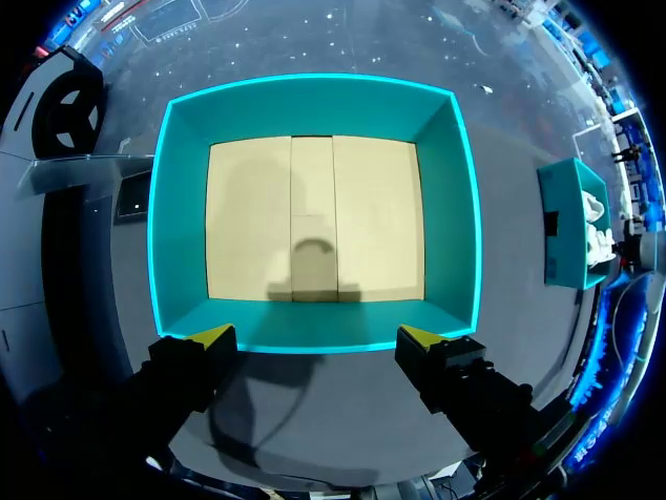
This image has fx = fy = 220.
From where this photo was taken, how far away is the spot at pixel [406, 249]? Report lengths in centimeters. 34.1 cm.
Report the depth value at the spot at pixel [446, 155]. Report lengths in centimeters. The depth is 24.9 cm.
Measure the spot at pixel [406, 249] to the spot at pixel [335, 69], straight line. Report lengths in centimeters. Close to 36.9 cm.
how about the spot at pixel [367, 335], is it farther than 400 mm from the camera No
